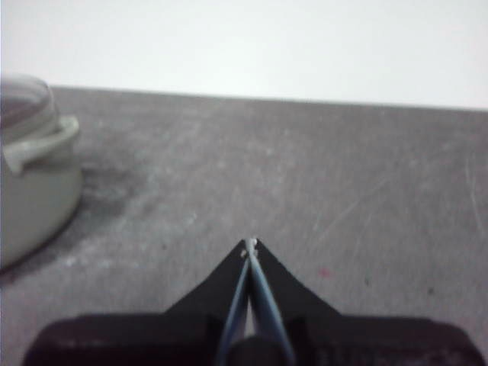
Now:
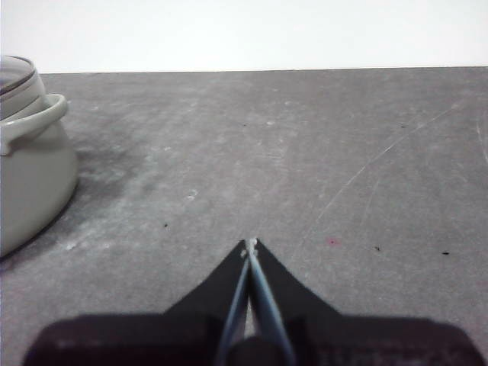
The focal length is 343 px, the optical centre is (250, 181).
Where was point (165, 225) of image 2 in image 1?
[164, 246]
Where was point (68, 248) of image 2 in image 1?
[68, 264]
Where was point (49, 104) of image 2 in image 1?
[61, 126]
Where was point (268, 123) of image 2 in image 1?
[268, 151]
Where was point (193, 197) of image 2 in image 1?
[192, 221]
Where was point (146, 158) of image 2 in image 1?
[148, 179]
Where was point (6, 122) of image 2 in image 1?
[20, 142]
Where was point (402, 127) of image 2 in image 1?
[395, 164]
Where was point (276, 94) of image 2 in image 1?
[276, 123]
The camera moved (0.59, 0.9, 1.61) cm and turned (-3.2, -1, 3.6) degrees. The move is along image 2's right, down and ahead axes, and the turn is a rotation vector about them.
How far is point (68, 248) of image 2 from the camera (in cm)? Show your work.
In image 1: (68, 264)
Lens distortion: small
Corrected for the turn = (68, 264) rotated by (3.2, 1, -3.6) degrees = (83, 254)
Shift in x = 83 - 68 = 15 px
Pixels from centre = 83 - 250 = -167 px
Depth = (focal length * move right - pixels from centre * move ahead) / shift = (343 * 0.59 - (-167) * 1.61) / 15 = (202.37 - (-268.87)) / 15 = 471.24 / 15 = 31.4 cm
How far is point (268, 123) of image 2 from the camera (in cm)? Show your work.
In image 1: (268, 151)
Lens distortion: small
Corrected for the turn = (268, 151) rotated by (3.2, 1, -3.6) degrees = (272, 130)
Shift in y = 130 - 123 = 7 px, too small to triangulate
Depth ≈ 51.9 cm
